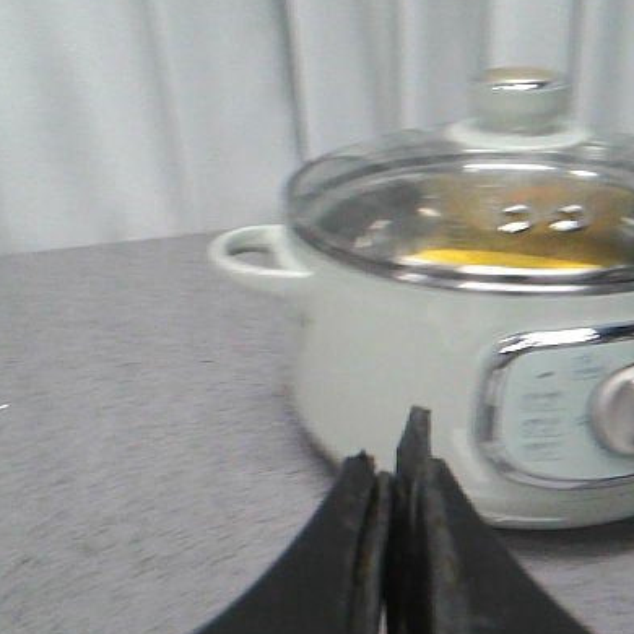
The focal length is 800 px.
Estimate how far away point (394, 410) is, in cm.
34.6
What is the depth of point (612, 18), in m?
0.80
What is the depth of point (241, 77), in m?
0.71
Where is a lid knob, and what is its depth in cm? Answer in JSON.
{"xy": [519, 99], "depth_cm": 36.9}
